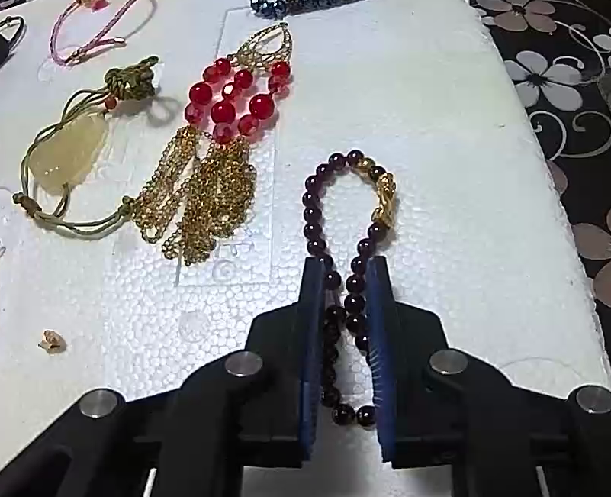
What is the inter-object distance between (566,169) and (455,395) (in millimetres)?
229

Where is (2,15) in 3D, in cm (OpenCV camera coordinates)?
(-22.4, -15.3, 25.5)

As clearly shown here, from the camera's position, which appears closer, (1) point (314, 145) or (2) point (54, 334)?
(2) point (54, 334)

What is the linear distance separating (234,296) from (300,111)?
0.242ft

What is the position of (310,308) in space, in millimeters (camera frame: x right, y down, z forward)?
(1, 13, 100)

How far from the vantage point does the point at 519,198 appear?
13.7cm

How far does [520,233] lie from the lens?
5.17 inches

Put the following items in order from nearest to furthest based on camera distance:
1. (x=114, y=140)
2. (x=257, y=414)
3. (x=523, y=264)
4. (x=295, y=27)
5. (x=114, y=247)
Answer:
(x=257, y=414) → (x=523, y=264) → (x=114, y=247) → (x=114, y=140) → (x=295, y=27)

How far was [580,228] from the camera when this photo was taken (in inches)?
8.98

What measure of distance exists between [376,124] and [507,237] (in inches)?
2.40

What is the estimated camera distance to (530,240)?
130 mm

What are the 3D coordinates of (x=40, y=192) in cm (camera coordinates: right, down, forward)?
(-10.5, -1.7, 16.4)

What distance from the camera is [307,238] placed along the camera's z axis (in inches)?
5.50

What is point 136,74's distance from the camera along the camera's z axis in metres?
0.170

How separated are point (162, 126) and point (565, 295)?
6.01 inches

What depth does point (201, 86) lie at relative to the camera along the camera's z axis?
0.168 m

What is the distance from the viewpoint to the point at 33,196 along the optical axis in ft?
0.537

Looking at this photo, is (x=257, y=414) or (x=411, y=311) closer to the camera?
(x=257, y=414)

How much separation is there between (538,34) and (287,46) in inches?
9.47

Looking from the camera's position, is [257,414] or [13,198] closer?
[257,414]

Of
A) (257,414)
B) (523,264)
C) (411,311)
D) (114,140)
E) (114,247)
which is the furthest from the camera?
(114,140)

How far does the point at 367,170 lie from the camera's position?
5.83 inches

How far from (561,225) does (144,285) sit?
130 millimetres
